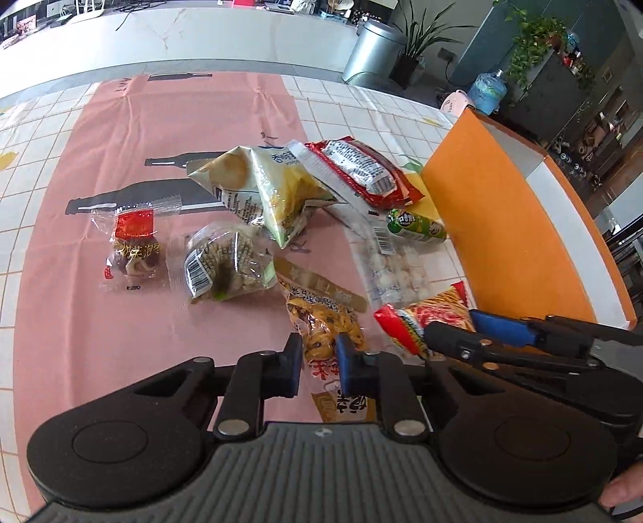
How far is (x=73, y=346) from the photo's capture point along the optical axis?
0.148 meters

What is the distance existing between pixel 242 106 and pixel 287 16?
1365 millimetres

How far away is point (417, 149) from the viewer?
1.365 feet

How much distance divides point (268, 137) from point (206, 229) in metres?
0.171

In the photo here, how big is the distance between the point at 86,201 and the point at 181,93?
0.686ft

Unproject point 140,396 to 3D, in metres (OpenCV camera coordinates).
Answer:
(-0.048, 0.034, 0.063)

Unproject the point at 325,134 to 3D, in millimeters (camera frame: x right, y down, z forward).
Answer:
(4, -172, 356)

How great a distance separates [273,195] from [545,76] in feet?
9.683

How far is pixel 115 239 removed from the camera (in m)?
0.161

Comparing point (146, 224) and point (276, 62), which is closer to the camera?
point (146, 224)

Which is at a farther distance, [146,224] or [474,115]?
[474,115]

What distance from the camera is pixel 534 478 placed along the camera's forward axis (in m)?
0.035

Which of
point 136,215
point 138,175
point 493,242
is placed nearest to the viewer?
point 136,215

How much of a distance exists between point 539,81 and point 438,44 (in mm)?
1000

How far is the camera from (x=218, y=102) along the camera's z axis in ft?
1.074

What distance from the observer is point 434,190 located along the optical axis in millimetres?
349

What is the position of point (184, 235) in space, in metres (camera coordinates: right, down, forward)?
(-0.110, -0.026, 0.220)

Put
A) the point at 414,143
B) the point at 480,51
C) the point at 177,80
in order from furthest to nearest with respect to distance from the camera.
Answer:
the point at 480,51 → the point at 414,143 → the point at 177,80

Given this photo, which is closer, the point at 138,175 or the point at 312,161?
the point at 138,175

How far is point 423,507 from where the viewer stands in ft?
0.120

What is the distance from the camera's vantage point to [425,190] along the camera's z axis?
1.182ft

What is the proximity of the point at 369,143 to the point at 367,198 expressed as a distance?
0.446 feet

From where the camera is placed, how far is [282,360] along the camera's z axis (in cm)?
10.6
